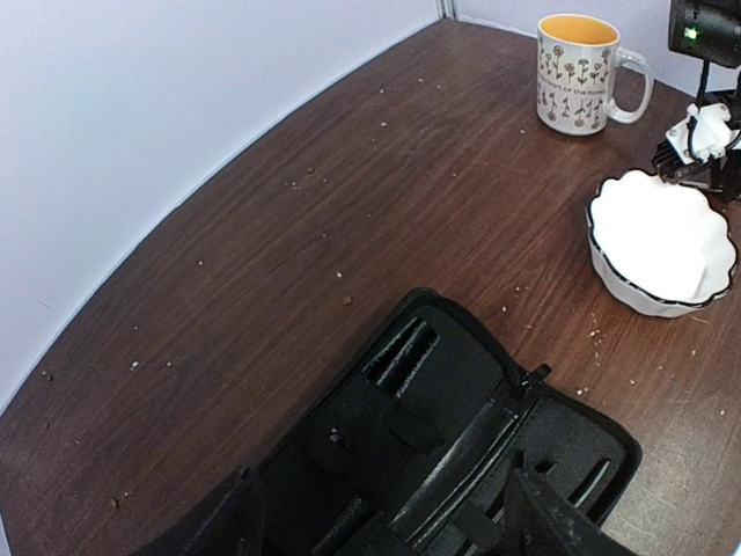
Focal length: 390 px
Q: Say whether the black case @ 395,468 is less than 9 inches from the pincer tips. Answer yes or no.
A: Yes.
